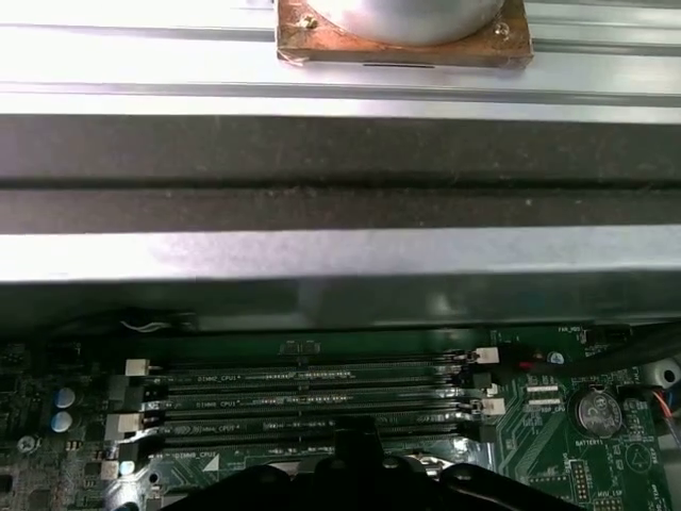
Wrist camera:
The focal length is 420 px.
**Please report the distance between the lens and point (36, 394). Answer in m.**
0.173 metres.

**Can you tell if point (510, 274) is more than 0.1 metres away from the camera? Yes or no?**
No.

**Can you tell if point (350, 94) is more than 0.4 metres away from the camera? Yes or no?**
No.

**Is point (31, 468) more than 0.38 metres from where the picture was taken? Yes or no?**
No.

